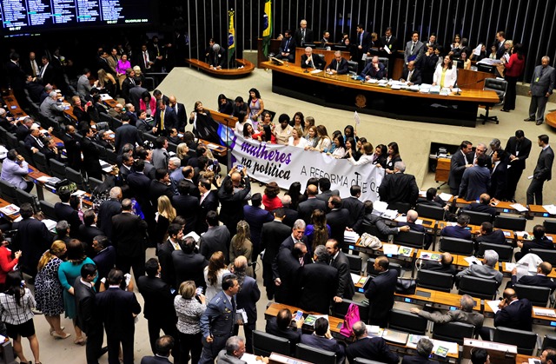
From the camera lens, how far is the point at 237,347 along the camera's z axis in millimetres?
6094

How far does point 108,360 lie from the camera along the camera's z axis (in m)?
7.58

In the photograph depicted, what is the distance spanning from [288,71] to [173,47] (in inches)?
233

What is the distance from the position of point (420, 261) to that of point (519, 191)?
505cm

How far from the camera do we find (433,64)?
51.0 ft

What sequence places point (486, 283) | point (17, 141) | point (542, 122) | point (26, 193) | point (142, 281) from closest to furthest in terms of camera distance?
point (142, 281) → point (486, 283) → point (26, 193) → point (17, 141) → point (542, 122)

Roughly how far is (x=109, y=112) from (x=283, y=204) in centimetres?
789

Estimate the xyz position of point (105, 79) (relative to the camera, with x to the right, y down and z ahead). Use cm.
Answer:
(-504, -299, 1766)

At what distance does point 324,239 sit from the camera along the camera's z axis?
8.23 metres

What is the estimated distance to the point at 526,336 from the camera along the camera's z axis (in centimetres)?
706

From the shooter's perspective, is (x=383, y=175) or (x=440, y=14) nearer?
(x=383, y=175)

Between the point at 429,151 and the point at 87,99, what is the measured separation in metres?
9.06

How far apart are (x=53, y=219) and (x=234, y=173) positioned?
123 inches

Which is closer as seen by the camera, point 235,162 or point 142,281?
point 142,281

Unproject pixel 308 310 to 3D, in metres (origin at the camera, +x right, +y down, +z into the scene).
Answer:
(0.39, 1.61, 7.57)

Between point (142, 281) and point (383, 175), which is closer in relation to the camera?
point (142, 281)

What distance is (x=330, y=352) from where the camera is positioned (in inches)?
253

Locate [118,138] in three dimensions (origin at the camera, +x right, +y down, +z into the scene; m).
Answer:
(-3.24, -0.88, 12.29)

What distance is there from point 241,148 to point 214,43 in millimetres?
7070

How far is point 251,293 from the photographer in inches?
277

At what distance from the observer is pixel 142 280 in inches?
271

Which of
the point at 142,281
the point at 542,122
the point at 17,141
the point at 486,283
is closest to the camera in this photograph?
the point at 142,281

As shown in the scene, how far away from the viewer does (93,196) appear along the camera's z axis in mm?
10109
